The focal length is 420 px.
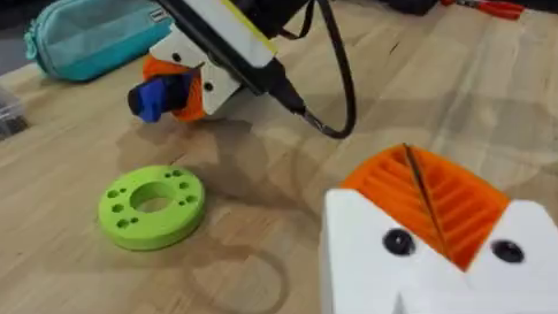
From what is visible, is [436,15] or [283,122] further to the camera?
[436,15]

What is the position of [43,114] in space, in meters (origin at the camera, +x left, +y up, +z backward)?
(0.277, 0.051, -0.511)

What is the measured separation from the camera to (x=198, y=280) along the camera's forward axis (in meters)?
0.33

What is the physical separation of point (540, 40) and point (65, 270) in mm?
764

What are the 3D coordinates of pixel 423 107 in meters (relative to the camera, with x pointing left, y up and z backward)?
(-0.186, 0.063, -0.526)

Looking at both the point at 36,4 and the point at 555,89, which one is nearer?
the point at 555,89

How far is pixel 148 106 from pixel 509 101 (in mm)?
449

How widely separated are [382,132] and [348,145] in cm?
5.1

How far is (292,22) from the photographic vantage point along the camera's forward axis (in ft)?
2.43

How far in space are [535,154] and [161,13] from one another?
0.56 m

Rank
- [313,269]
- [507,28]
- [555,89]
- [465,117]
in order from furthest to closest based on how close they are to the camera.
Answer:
1. [507,28]
2. [555,89]
3. [465,117]
4. [313,269]

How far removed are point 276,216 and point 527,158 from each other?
28.8 cm

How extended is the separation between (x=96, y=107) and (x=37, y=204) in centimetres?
16.3

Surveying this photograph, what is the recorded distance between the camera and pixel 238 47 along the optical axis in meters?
0.27

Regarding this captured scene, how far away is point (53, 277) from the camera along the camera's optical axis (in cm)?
33.7

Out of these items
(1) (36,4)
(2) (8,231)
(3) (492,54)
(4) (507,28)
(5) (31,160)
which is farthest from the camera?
(1) (36,4)

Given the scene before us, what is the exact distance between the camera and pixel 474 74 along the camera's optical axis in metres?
0.59

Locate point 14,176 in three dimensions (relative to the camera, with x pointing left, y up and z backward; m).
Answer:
(0.258, -0.019, -0.428)

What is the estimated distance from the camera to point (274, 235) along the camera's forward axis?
0.37m

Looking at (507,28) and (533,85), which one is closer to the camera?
(533,85)

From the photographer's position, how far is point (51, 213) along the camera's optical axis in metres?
0.39

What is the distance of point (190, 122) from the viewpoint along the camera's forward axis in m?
0.50

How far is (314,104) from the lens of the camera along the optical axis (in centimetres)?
53.0
